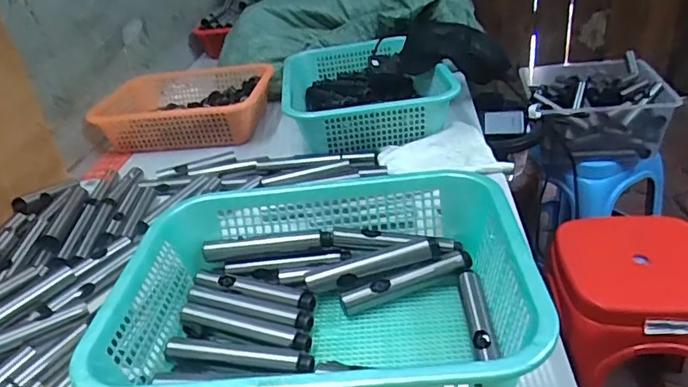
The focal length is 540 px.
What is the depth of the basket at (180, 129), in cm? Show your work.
Edges: (85, 117), (267, 101)
Actual size ≈ 37.7 cm
Size in the image = √((267 − 85)² + (117 − 101)²) = 183 px
Depth = focal length × actual size / size in the image = 540 × 37.7 / 183 = 111.2 cm
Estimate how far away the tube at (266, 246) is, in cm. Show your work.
Edges: (202, 252), (329, 238)
Actual size ≈ 15.6 cm
Size in the image = √((329 − 202)² + (252 − 238)²) = 128 px
Depth = focal length × actual size / size in the image = 540 × 15.6 / 128 = 65.8 cm
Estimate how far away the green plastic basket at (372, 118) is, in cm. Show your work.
Edges: (281, 109), (459, 81)
Actual size ≈ 35.4 cm
Size in the image = √((459 − 281)² + (109 − 81)²) = 180 px
Depth = focal length × actual size / size in the image = 540 × 35.4 / 180 = 106.2 cm
